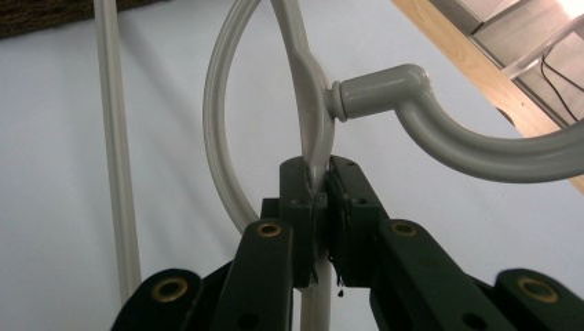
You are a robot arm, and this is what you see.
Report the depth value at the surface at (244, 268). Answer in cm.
6.0

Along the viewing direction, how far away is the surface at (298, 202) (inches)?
3.2

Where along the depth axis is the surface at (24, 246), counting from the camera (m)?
0.187

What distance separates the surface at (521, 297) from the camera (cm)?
5.5

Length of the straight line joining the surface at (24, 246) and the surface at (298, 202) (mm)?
205

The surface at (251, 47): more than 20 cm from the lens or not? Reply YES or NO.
YES

